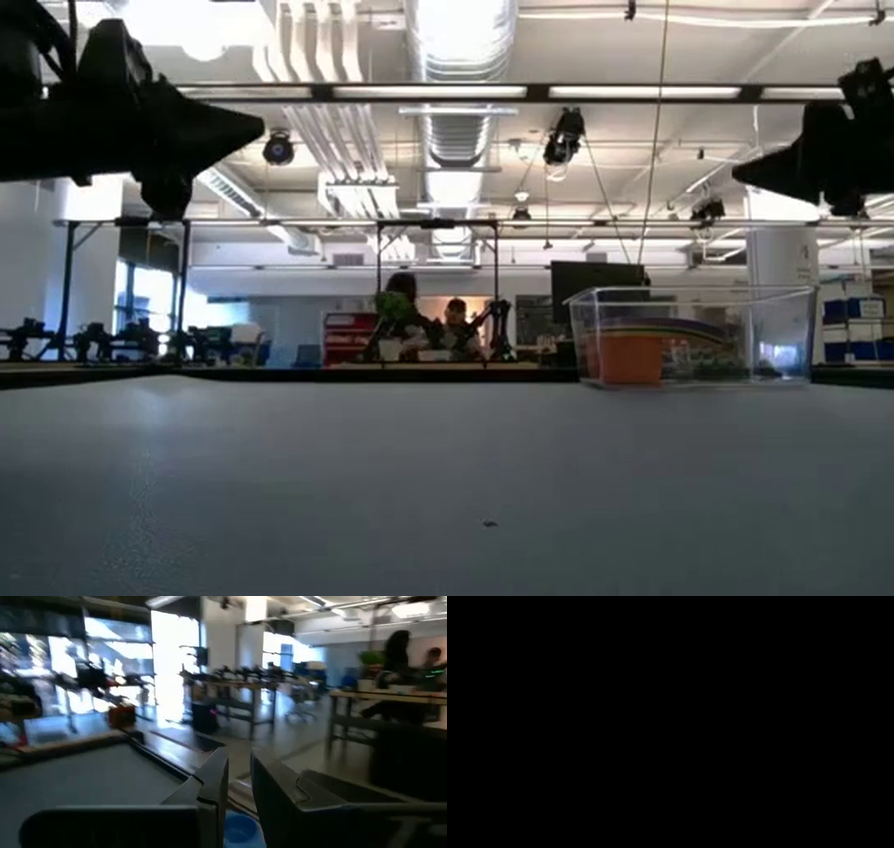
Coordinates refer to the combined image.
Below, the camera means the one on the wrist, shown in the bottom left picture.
Report the point-to-point distance between the blue cup at (x=241, y=831) and the point at (x=243, y=650). Answer: 5.75 meters
Which one is closer up, the blue cup at (x=241, y=831) or the point at (x=294, y=831)? Answer: the point at (x=294, y=831)
Does the point at (x=243, y=650) lie farther from the camera than the point at (x=134, y=701)? Answer: yes
How far is the point at (x=321, y=621) from me, looking through this camera? Answer: 5.41 meters
Which is closer to the camera if you compare the point at (x=345, y=750) and the point at (x=203, y=706)? Answer: the point at (x=345, y=750)
I need to know: is the point at (x=415, y=639) over 2 meters from the camera? Answer: yes
